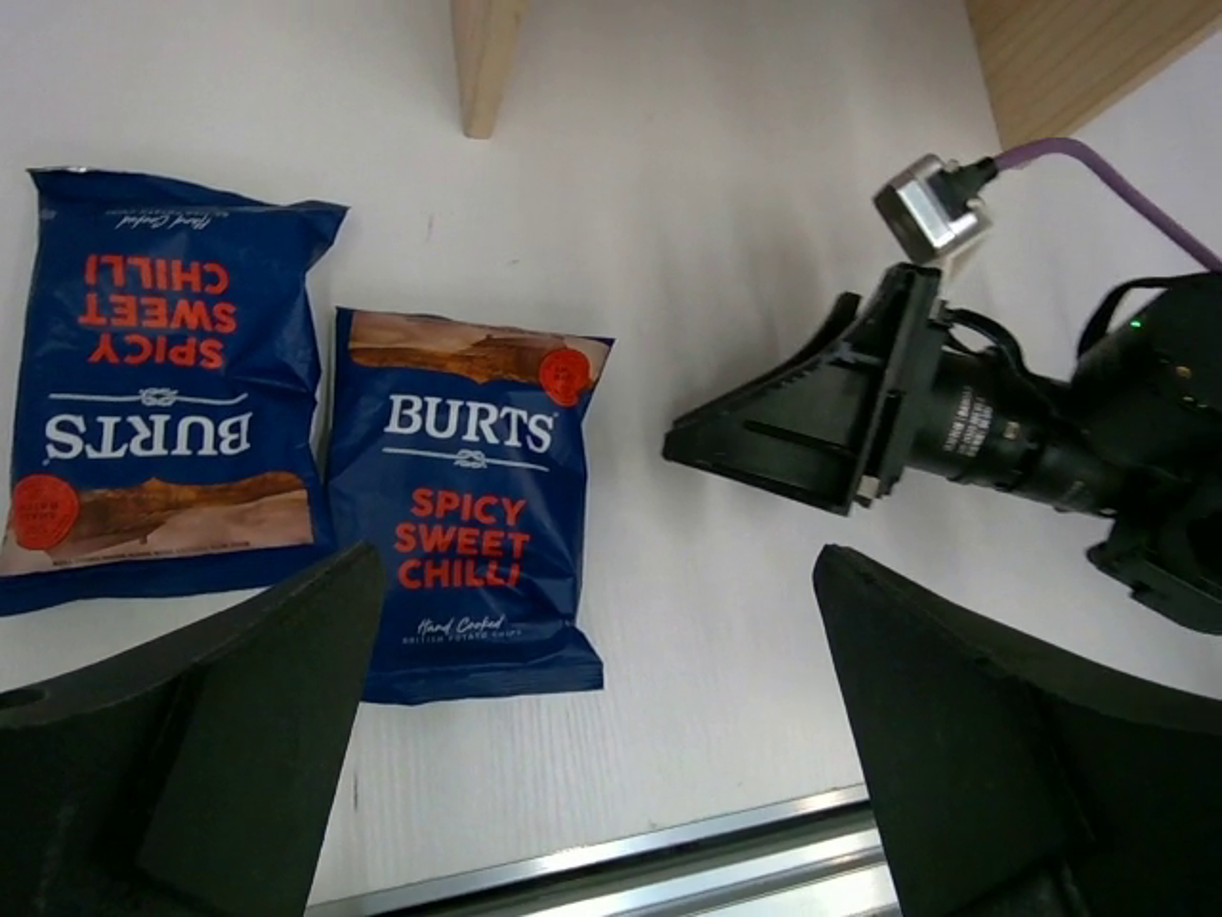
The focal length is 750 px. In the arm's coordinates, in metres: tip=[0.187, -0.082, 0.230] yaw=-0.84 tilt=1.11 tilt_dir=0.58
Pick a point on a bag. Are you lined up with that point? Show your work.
Bag: pixel (455, 459)
Where the gripper would land if lowered vertically: (476, 602)
Offset right in the image ~ -0.013 m
Offset up in the image ~ 0.063 m
Image right, in the arm's axes = (cos(yaw), sin(yaw)) = (cos(-0.84), sin(-0.84)) = (0.667, -0.745)
Image up, in the arm's axes = (-sin(yaw), cos(yaw)) = (0.745, 0.667)
Move = offset right * image right + offset up * image up = -0.013 * (0.667, -0.745) + 0.063 * (0.745, 0.667) = (0.038, 0.052) m
Target = tip + move = (0.187, -0.082) + (0.038, 0.052) = (0.225, -0.030) m
Length of the move = sqrt(0.038**2 + 0.052**2) = 0.064 m
Lined up (within 0.02 m)? 0.064 >= 0.02, so no
